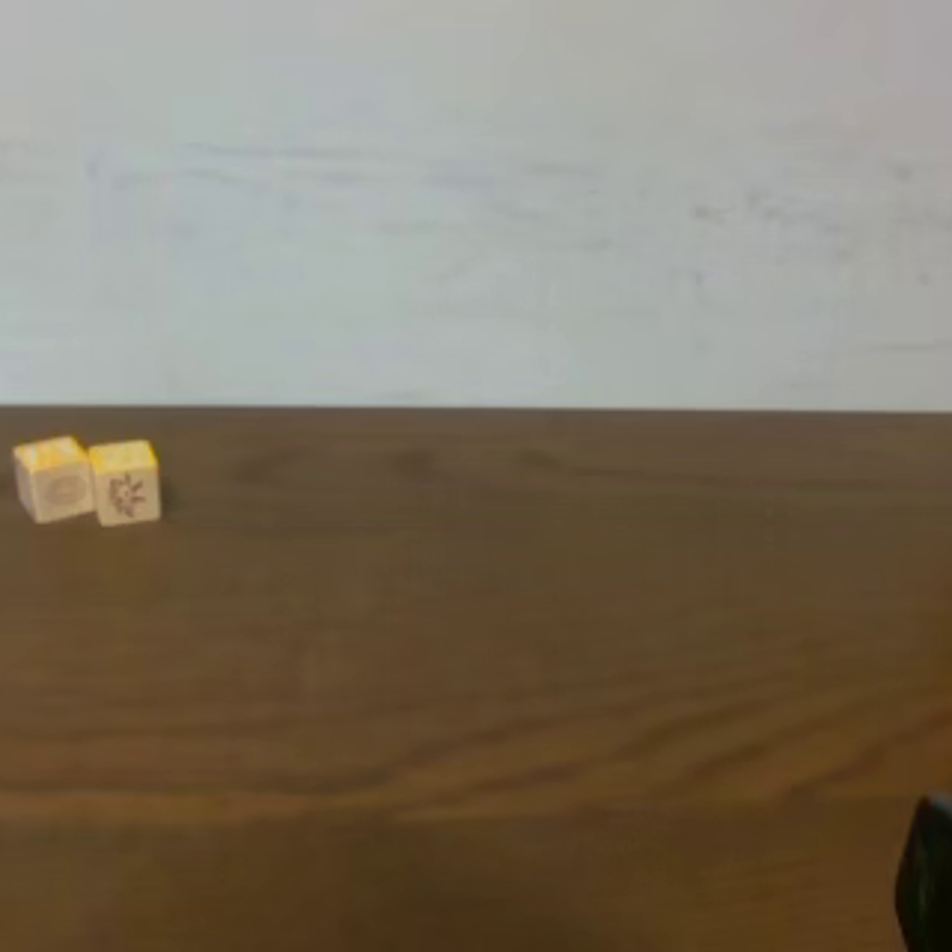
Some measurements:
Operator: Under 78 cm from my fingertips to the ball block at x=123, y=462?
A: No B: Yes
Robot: B
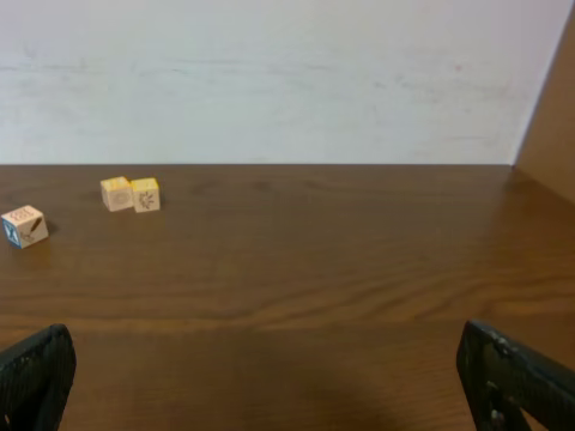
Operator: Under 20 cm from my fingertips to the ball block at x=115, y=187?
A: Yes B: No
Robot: B
